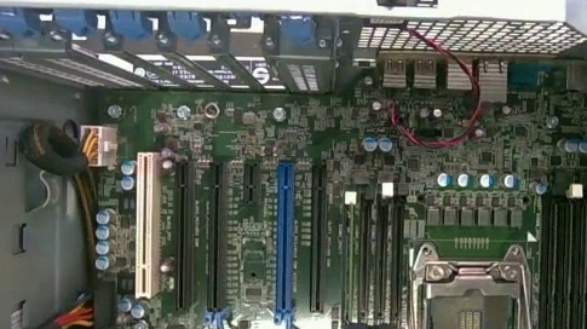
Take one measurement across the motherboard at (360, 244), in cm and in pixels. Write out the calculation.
Actual span ≈ 29.6 cm
Edge pixels: (100, 260), (575, 231)
Span in pixels = √((575 − 100)² + (260 − 231)²) = 476 px
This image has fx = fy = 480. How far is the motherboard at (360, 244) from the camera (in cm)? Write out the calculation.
Distance = focal length × actual span ÷ span in pixels = 480 × 29.6 ÷ 476 = 29.8 cm
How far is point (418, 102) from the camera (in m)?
0.300
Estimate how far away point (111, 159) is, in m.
0.286
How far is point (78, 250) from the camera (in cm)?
28.7
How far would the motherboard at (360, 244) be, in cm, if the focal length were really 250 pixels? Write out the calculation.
Distance = focal length × actual span ÷ span in pixels = 250 × 29.6 ÷ 476 = 15.5 cm
